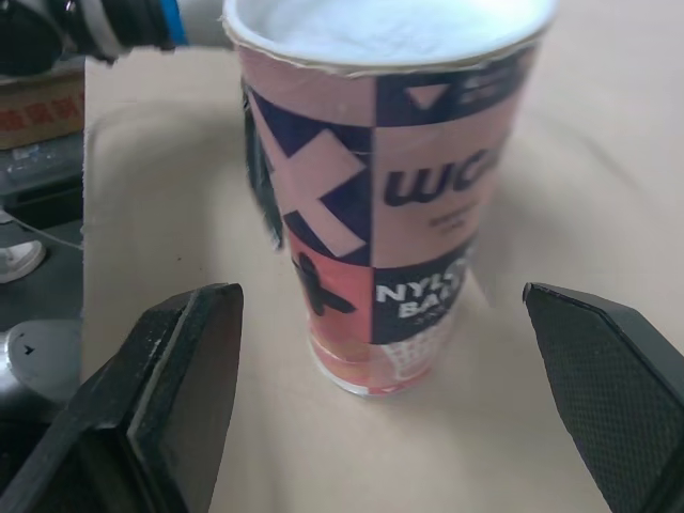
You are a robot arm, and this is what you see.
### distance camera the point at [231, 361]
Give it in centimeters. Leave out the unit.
8.5

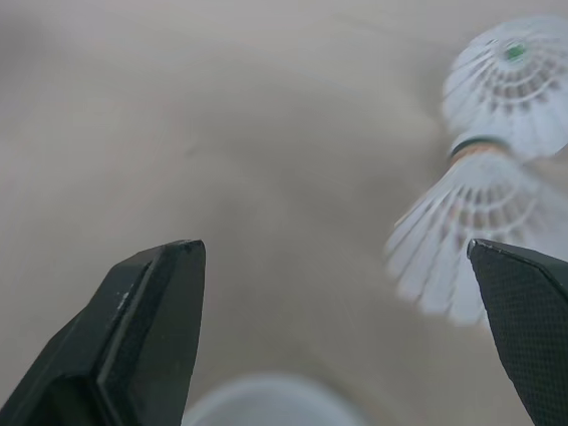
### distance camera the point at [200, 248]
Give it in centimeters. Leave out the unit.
9.8

